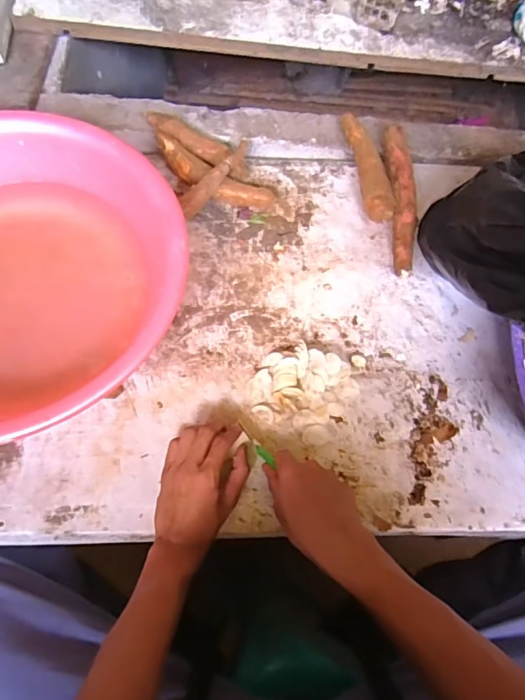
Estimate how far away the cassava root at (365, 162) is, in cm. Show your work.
Opposite edges: (352, 114), (382, 222)
True span ≈ 17.1 cm
Apparent span = √((382 − 352)² + (222 − 114)²) = 112 px
Focal length ≈ 460 px
Distance = focal length × true span ÷ apparent span = 460 × 17.1 ÷ 112 = 70.2 cm
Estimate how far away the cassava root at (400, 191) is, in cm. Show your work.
Opposite edges: (395, 125), (409, 272)
True span ≈ 21.8 cm
Apparent span = √((409 − 395)² + (272 − 125)²) = 148 px
Distance = focal length × true span ÷ apparent span = 460 × 21.8 ÷ 148 = 67.8 cm
